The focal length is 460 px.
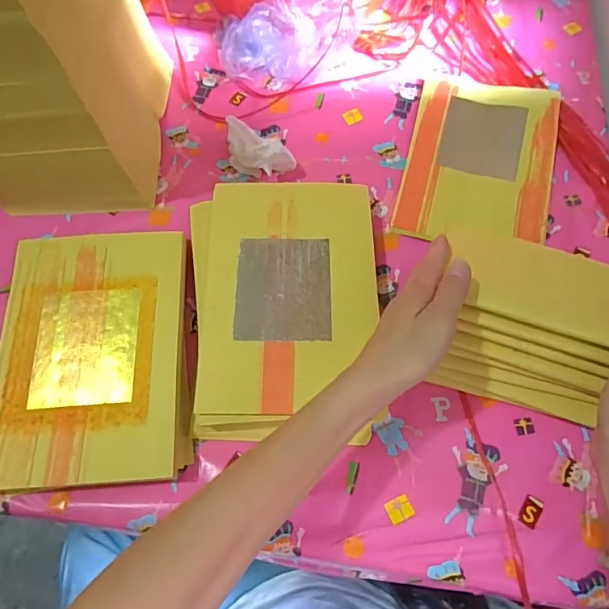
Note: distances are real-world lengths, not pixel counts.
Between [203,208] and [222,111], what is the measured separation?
168 millimetres

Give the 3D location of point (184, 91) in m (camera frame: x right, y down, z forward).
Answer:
(-0.150, -0.266, 0.572)

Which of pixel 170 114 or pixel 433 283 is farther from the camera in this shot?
pixel 170 114

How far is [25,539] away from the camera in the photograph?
3.485ft

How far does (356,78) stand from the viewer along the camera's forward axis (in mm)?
583

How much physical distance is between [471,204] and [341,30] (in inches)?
11.26

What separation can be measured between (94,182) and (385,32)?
42.0 centimetres

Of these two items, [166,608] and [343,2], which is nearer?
[166,608]

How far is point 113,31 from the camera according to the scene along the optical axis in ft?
1.47

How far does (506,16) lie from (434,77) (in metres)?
0.16

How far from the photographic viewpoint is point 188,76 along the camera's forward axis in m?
0.58

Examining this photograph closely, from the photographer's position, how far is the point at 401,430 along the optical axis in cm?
40.6

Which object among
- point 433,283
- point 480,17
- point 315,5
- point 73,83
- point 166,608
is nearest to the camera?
point 166,608

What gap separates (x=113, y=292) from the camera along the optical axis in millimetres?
433

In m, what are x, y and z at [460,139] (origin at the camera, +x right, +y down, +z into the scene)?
(0.182, -0.192, 0.534)

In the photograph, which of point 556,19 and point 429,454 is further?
point 556,19

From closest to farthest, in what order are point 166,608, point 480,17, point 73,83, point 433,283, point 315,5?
1. point 166,608
2. point 433,283
3. point 73,83
4. point 315,5
5. point 480,17

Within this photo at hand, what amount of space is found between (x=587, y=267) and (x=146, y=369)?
0.41 meters

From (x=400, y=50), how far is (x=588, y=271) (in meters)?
0.37

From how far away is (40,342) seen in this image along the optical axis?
1.353ft

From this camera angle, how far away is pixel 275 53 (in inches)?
22.12

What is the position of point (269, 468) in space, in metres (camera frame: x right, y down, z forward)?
(-0.021, 0.099, 0.278)

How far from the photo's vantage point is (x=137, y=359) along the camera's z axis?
40.8 centimetres
